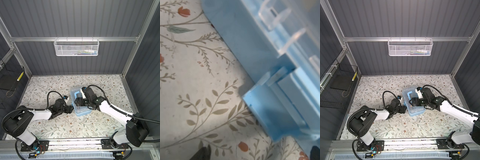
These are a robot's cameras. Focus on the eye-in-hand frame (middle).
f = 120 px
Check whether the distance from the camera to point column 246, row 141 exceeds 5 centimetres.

Yes.

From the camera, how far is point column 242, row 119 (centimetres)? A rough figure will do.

Point column 242, row 119 sits about 12 centimetres away.

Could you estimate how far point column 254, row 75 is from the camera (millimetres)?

It's 117 millimetres away.

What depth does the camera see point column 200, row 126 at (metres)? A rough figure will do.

Point column 200, row 126 sits about 0.11 metres away.

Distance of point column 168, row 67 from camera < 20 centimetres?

Yes.

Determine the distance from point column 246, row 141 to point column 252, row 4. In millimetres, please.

99 millimetres

